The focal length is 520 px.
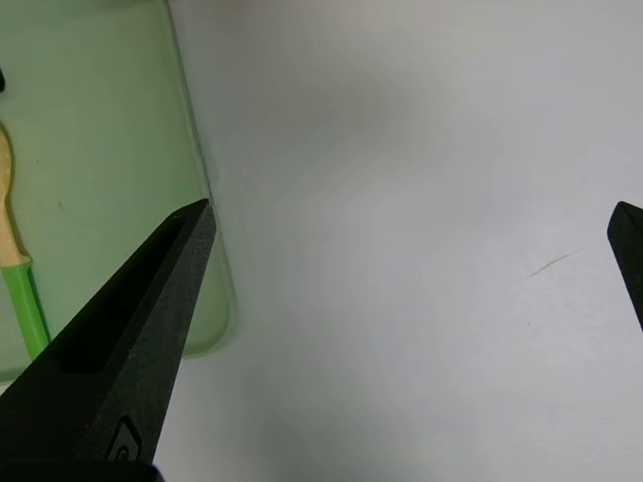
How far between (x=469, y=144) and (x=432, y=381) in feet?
0.504

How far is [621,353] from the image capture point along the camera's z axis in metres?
0.304

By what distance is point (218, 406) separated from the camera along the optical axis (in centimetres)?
36.3

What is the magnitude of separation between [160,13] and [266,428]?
27.8cm

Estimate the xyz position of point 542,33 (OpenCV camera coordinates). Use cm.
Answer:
(12.7, -11.9, 28.4)

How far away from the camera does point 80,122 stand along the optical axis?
13.58 inches

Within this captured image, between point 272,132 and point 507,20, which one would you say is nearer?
point 507,20

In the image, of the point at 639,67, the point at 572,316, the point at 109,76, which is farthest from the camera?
the point at 109,76

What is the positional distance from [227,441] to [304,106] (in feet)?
0.773

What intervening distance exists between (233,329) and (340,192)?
11.8cm

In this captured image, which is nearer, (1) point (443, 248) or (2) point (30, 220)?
(1) point (443, 248)

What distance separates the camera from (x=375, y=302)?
1.079ft

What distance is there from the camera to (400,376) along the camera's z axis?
33.4cm

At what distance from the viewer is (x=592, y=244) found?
297mm

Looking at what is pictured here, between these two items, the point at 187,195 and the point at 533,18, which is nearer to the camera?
the point at 533,18

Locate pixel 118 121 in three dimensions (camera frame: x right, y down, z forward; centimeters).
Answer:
(-12.9, -7.7, 34.0)

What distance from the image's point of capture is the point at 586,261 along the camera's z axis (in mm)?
299

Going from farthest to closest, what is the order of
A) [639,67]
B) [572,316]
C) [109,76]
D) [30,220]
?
[30,220]
[109,76]
[572,316]
[639,67]

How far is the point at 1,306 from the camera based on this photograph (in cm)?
37.9

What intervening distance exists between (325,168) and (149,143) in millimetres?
115

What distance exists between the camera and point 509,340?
316mm

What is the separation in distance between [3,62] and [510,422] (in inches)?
15.86

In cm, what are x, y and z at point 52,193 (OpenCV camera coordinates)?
(-17.8, -3.2, 35.7)
